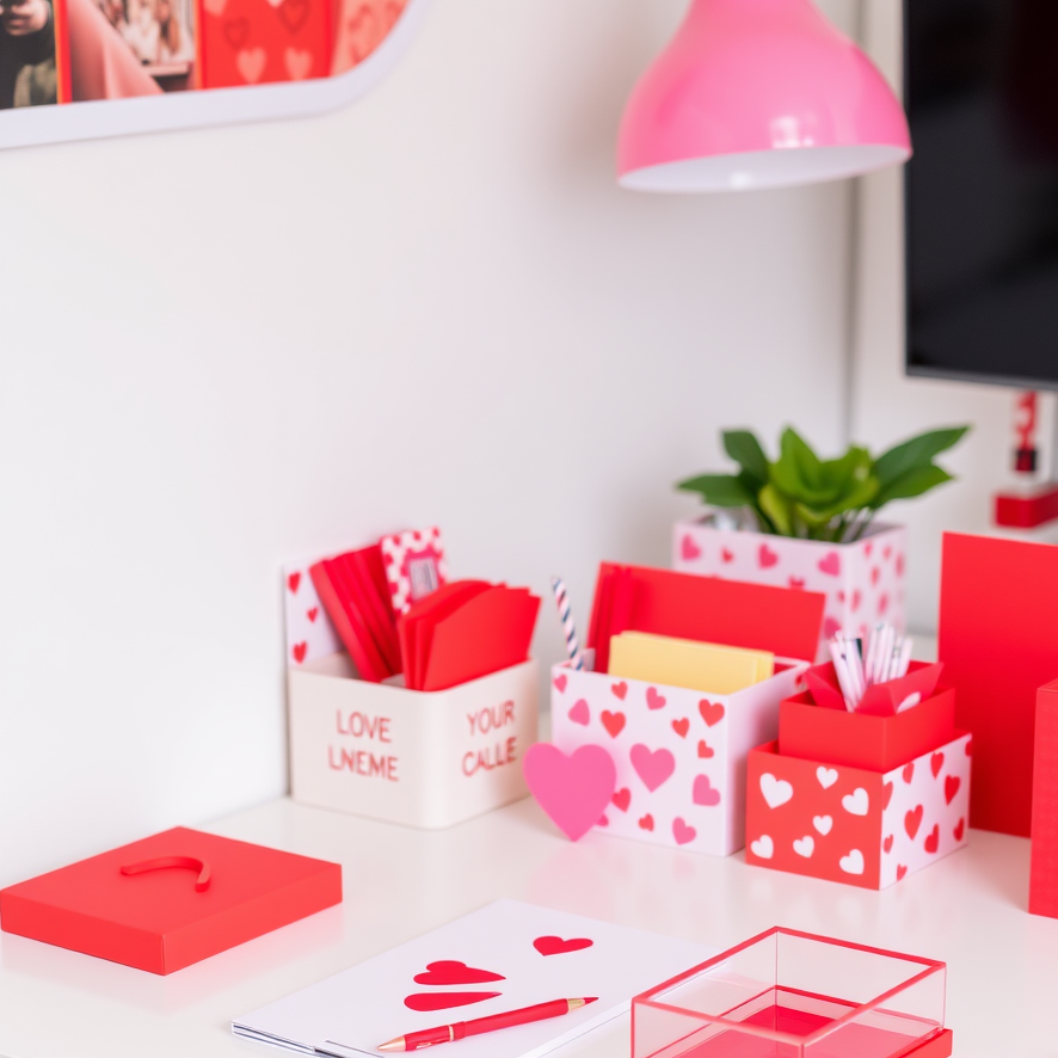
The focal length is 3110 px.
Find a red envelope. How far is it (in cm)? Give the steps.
Position in the image: (703, 613)
Edges: (594, 602), (820, 622)
Span in pixels = √((820 - 594)² + (622 - 602)²) = 227 px
Real span ≈ 17.0 cm
Distance = focal length × real span / span in pixels = 3110 × 17.0 / 227 = 232.9 cm
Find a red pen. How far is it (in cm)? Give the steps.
Position in the image: (480, 1026)
Edges: (379, 1050), (595, 1000)
Span in pixels = √((595 - 379)² + (1050 - 1000)²) = 222 px
Real span ≈ 13.1 cm
Distance = focal length × real span / span in pixels = 3110 × 13.1 / 222 = 183.5 cm
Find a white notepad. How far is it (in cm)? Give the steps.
Position in the image: (505, 985)
Edges: (239, 1035), (711, 949)
Span in pixels = √((711 - 239)² + (1035 - 949)²) = 480 px
Real span ≈ 29.3 cm
Distance = focal length × real span / span in pixels = 3110 × 29.3 / 480 = 189.8 cm
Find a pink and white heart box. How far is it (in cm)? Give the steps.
Position in the image: (670, 751)
Edges: (551, 719), (743, 768)
Span in pixels = √((743 - 551)² + (768 - 719)²) = 198 px
Real span ≈ 13.9 cm
Distance = focal length × real span / span in pixels = 3110 × 13.9 / 198 = 218.3 cm
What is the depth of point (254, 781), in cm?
229.1
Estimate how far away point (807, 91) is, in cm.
228.3
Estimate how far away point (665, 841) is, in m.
2.195
